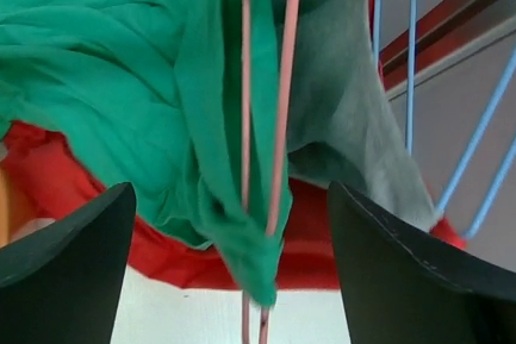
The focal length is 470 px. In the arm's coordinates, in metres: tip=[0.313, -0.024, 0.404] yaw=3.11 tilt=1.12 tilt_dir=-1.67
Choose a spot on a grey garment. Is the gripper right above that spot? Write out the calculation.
Grey garment: at (343, 135)
Going straight down, the gripper lands at: (182, 229)
Offset right in the picture ≈ 0.098 m
Offset up in the picture ≈ 0.057 m
Picture right, in the arm's axes = (cos(yaw), sin(yaw)) = (cos(3.11), sin(3.11)) = (-1.000, 0.032)
Picture up, in the arm's axes = (-sin(yaw), cos(yaw)) = (-0.032, -1.000)
Move = offset right × picture right + offset up × picture up = 0.098 × (-1.000, 0.032) + 0.057 × (-0.032, -1.000) = (-0.100, -0.054) m
Goal = tip + move = (0.313, -0.024) + (-0.100, -0.054) = (0.213, -0.078) m
Distance to move = √((-0.100)² + (-0.054)²) = 0.114 m
Lined up (within 0.02 m)? 0.114 ≥ 0.02, so no
